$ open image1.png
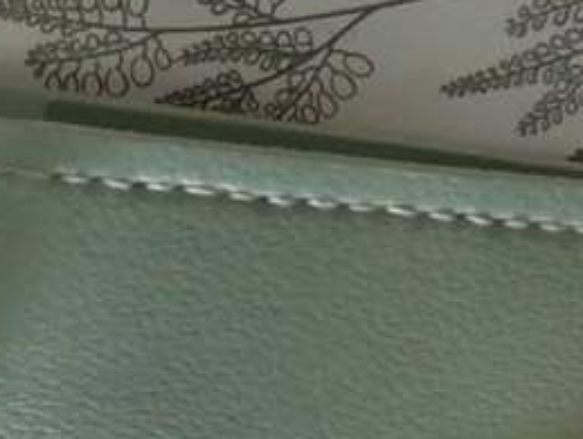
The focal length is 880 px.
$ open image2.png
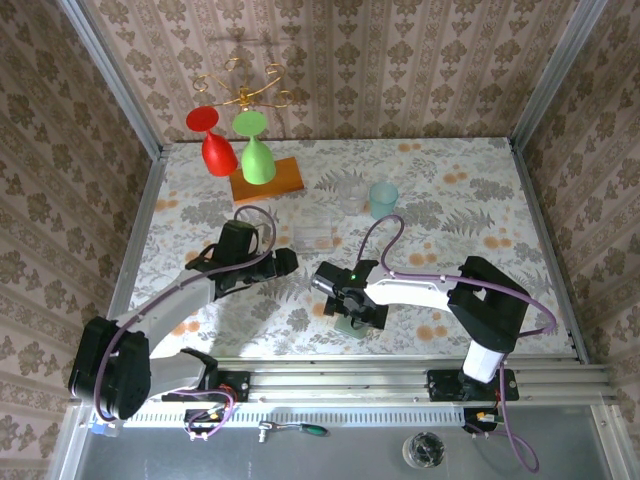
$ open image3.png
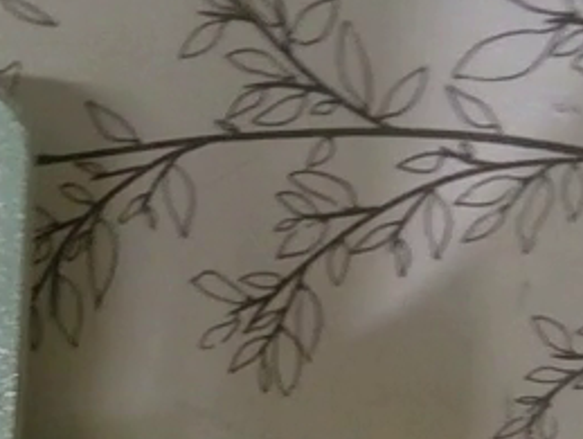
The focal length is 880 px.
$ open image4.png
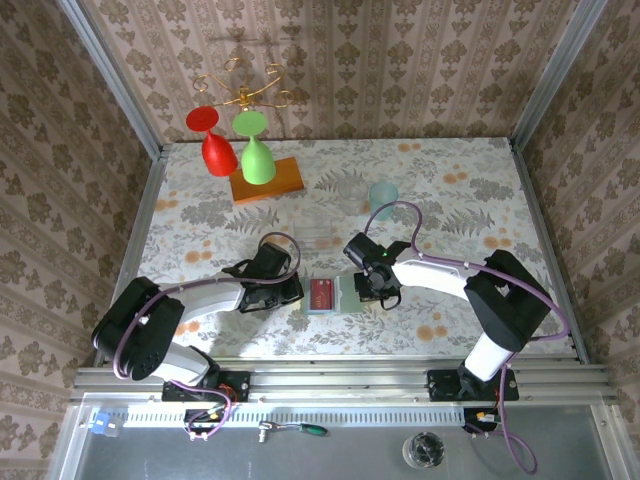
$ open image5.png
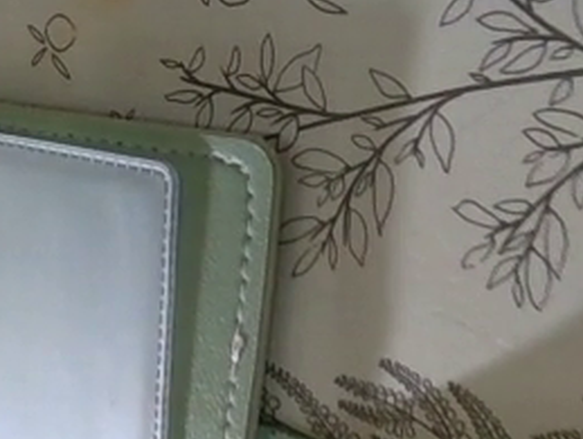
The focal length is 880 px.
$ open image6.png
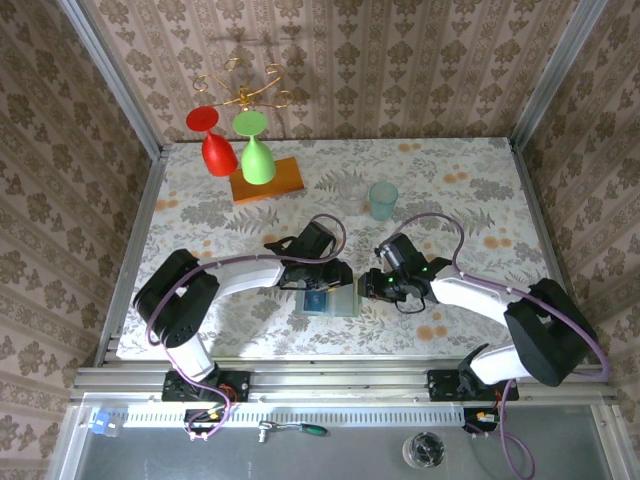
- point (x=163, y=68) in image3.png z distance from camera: 3.3 inches
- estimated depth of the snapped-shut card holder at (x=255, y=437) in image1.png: 2.7 inches
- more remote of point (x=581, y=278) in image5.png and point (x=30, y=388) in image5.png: point (x=30, y=388) in image5.png
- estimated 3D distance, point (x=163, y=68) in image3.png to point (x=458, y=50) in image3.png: 1.1 inches
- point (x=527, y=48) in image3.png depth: 3.4 inches
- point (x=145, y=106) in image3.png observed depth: 3.4 inches
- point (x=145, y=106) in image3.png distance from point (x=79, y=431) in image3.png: 1.4 inches
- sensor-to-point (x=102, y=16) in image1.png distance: 3.2 inches
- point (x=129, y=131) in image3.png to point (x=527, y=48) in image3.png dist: 1.5 inches
